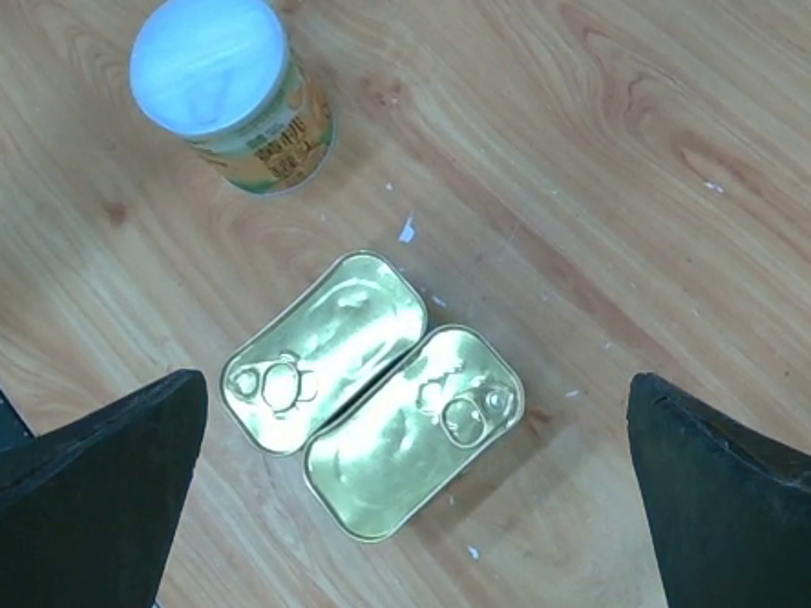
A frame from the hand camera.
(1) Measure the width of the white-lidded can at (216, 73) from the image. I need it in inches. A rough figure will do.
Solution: 3
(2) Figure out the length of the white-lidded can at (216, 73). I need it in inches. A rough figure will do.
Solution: 4
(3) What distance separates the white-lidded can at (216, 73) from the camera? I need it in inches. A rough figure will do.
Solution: 13
